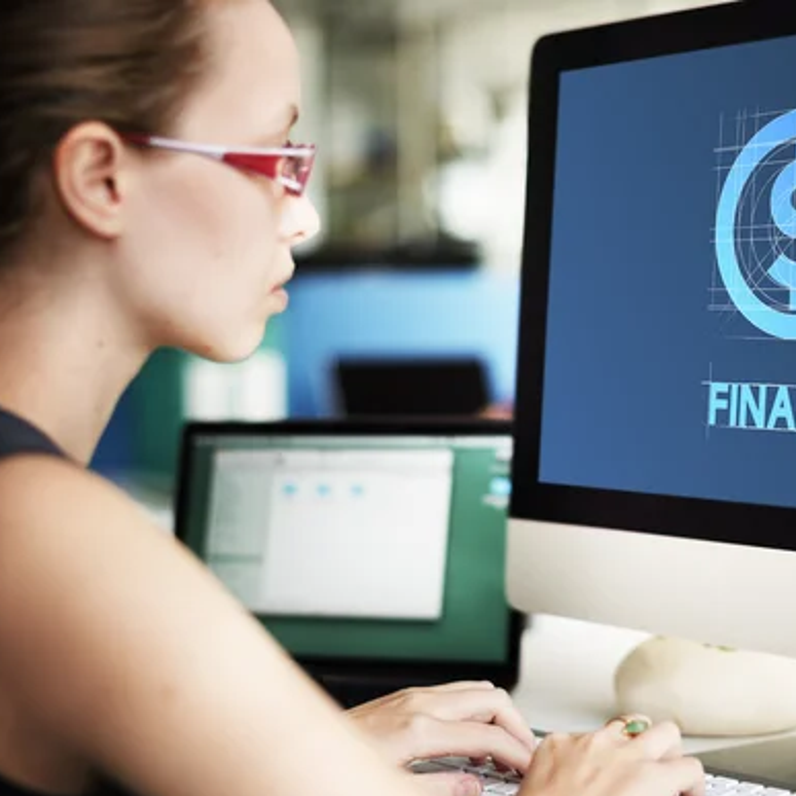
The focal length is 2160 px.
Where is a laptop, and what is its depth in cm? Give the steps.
Pixel: (360, 546)
Edges: (179, 459), (521, 620)
Size in pixels = sqrt((521 - 179)**2 + (620 - 459)**2) = 378 px
Actual size ~ 27.6 cm
Depth = focal length * actual size / size in pixels = 2160 * 27.6 / 378 = 157.7 cm
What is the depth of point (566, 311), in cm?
140.4
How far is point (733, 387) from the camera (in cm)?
129.8
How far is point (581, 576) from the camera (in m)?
1.39
